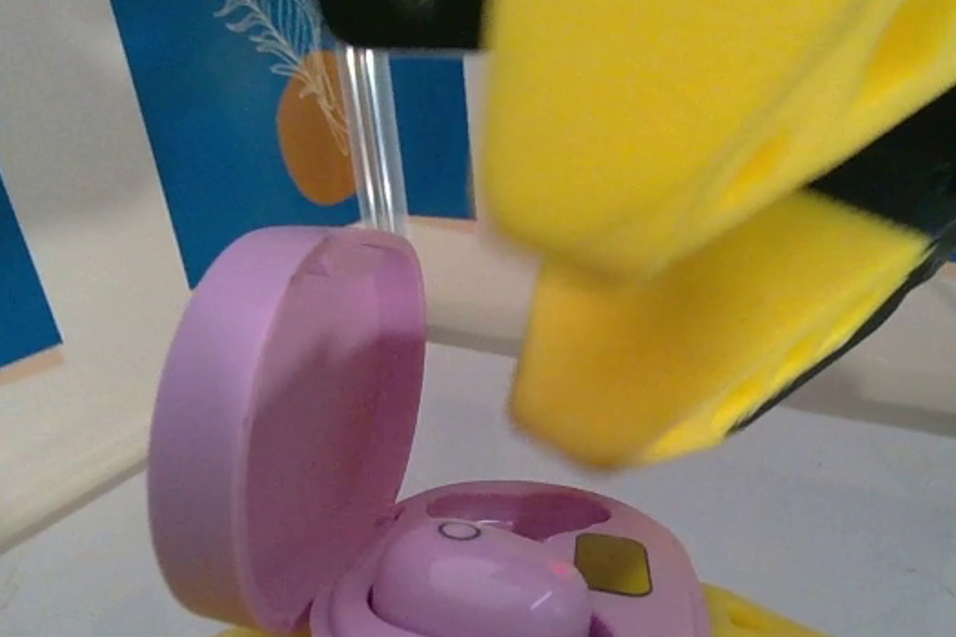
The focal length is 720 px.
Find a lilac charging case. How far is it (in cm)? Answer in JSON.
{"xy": [288, 401], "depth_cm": 7.9}
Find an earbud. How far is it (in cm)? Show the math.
Pixel: (474, 586)
Edges: (386, 551), (589, 632)
Apparent span = sqrt((589 - 386)^2 + (632 - 551)^2) = 219 px
Physical span: about 2.0 cm
Depth = focal length * physical span / apparent span = 720 * 2.0 / 219 = 6.6 cm
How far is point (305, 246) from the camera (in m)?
0.062
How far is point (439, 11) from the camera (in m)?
0.135
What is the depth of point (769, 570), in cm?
46.7
